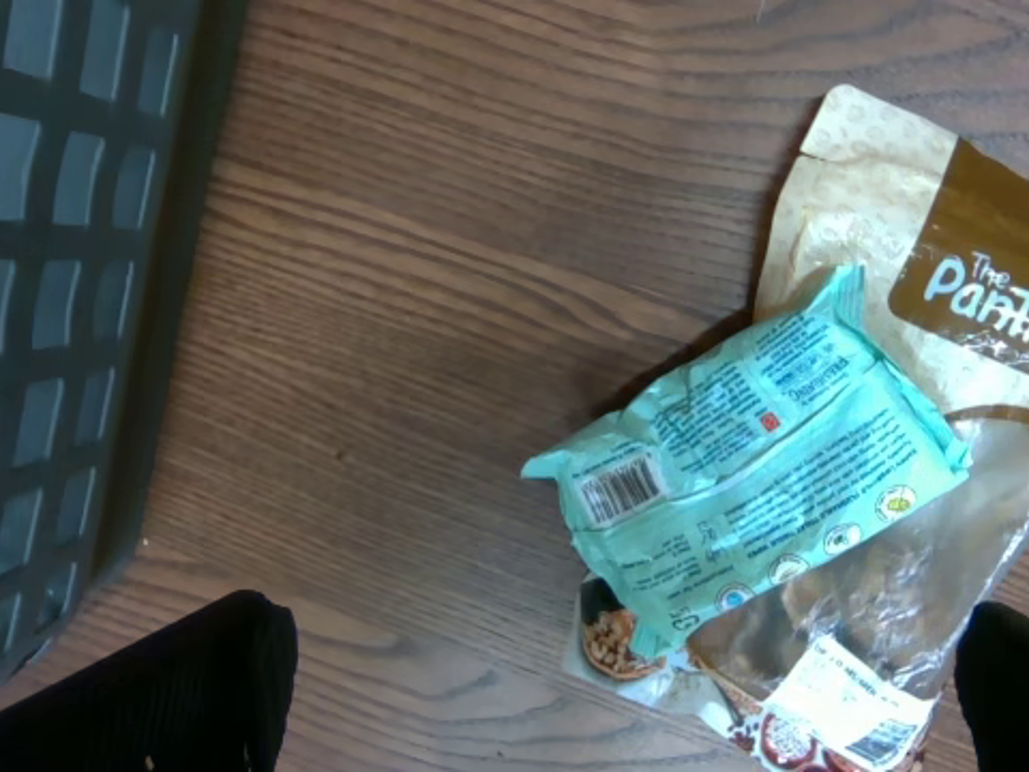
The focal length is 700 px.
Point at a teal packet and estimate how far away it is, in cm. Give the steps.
Pixel: (779, 449)
Endpoints: (590, 567), (901, 373)
Apparent span = √((901 - 590)² + (567 - 373)²) = 367 px
True span ≈ 11.4 cm
Distance from the camera = focal length × true span / apparent span = 700 × 11.4 / 367 = 21.7 cm
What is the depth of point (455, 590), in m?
0.280
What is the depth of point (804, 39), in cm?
23.7
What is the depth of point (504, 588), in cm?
27.8
